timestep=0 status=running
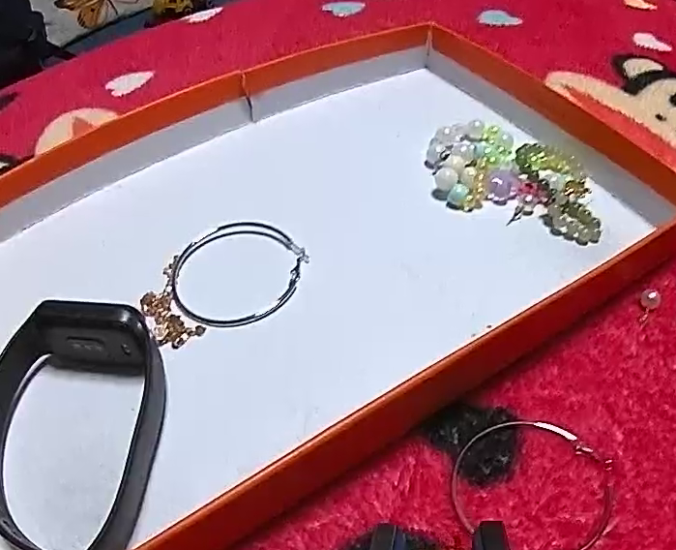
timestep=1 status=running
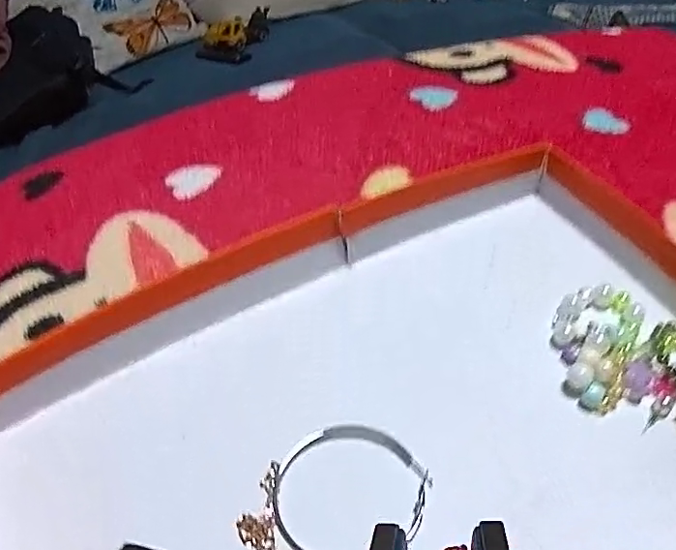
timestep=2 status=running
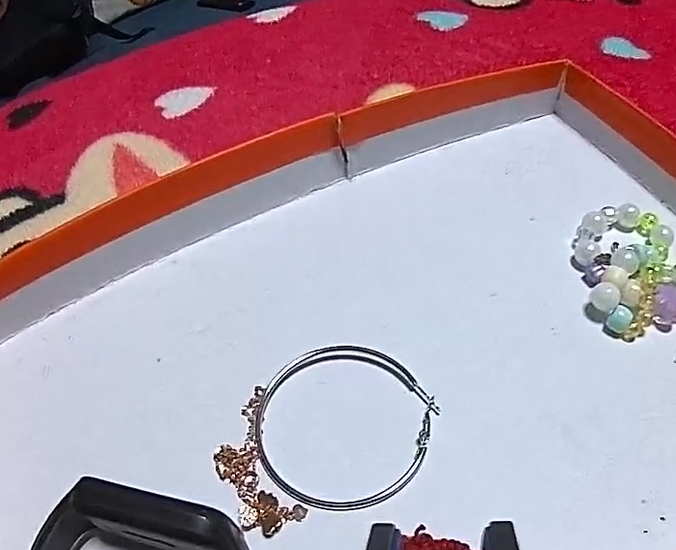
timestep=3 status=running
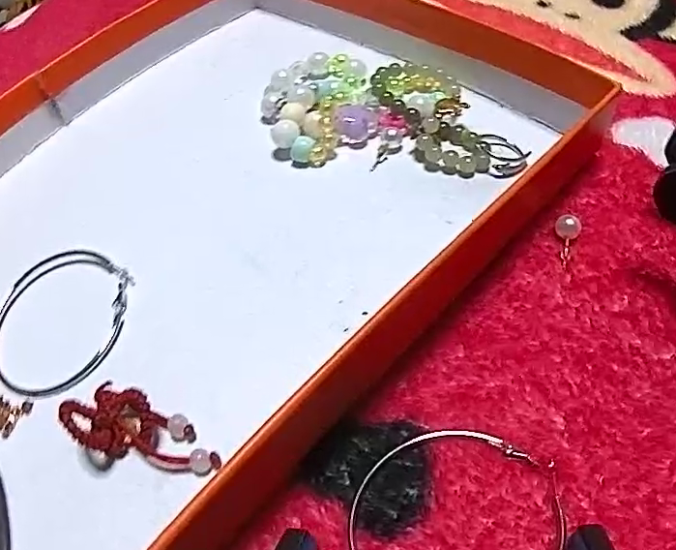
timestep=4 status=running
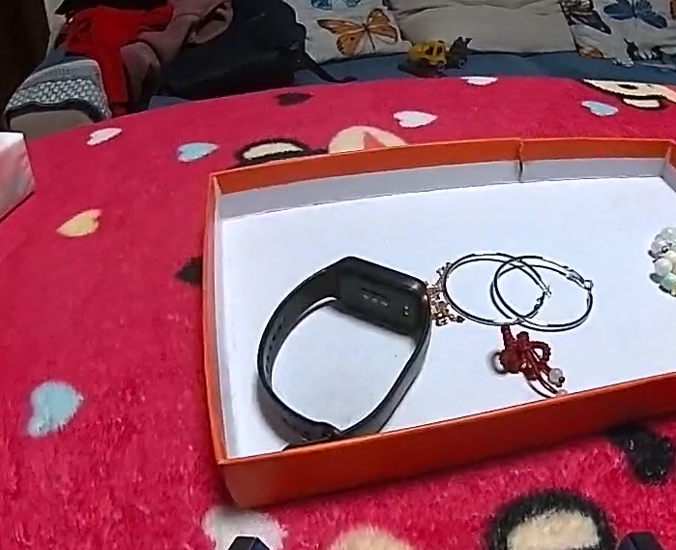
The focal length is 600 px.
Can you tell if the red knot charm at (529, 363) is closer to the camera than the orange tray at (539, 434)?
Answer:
nope
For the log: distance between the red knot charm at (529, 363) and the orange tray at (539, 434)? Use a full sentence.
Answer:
The red knot charm at (529, 363) and the orange tray at (539, 434) sit about 44 mm from each other.
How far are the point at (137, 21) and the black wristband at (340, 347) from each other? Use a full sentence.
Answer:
The vector from the point at (137, 21) to the black wristband at (340, 347) has a length of 1368 mm.
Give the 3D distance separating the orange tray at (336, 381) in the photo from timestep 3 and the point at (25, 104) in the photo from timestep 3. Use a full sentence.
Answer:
Measured point to point, the orange tray at (336, 381) in the photo from timestep 3 and the point at (25, 104) in the photo from timestep 3 are 191 mm apart.
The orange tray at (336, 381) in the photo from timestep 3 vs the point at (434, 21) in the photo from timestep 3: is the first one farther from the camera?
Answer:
nope
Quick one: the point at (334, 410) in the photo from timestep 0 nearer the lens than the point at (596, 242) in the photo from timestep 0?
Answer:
yep
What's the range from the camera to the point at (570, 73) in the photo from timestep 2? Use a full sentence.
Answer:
As far as I can tell, the point at (570, 73) in the photo from timestep 2 is 250 mm from the camera.
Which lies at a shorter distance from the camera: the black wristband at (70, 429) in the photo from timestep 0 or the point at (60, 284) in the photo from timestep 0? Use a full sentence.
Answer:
Of the two, the black wristband at (70, 429) in the photo from timestep 0 and the point at (60, 284) in the photo from timestep 0, the one nearest the camera is the black wristband at (70, 429) in the photo from timestep 0.
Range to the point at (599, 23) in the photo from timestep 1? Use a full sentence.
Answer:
Looking through the camera, the point at (599, 23) in the photo from timestep 1 is about 1399 mm away.
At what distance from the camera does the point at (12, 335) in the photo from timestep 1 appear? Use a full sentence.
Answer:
From where the picture was taken, the point at (12, 335) in the photo from timestep 1 is about 256 mm away.
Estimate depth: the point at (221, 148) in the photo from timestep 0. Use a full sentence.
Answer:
The distance from the camera to the point at (221, 148) in the photo from timestep 0 is 284 mm.
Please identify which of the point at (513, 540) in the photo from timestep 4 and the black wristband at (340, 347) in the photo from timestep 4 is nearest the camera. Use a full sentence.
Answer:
Comparing the point at (513, 540) in the photo from timestep 4 and the black wristband at (340, 347) in the photo from timestep 4, the smaller distance from the camera belongs to the point at (513, 540) in the photo from timestep 4.
